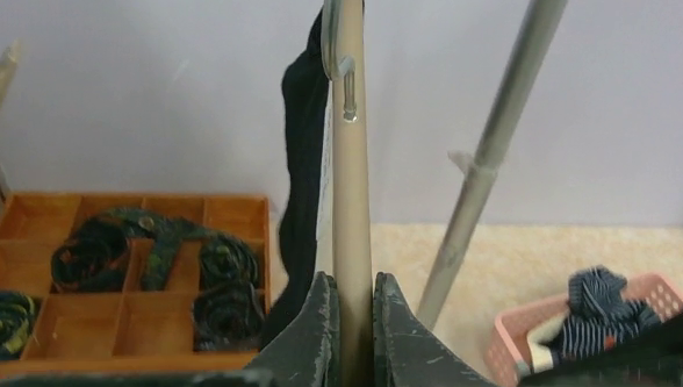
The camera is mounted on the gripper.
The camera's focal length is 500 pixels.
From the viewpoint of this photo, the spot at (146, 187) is 72.3 centimeters away.
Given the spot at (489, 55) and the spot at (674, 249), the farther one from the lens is the spot at (674, 249).
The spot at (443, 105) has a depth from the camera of 67.4 centimeters.
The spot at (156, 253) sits 65.3 centimeters from the camera.
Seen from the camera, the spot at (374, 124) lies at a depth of 68.6 centimeters.
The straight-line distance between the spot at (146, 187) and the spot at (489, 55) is 49.9 centimeters.
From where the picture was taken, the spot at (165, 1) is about 54.8 centimeters away.
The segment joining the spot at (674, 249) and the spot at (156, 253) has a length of 85.2 centimeters.
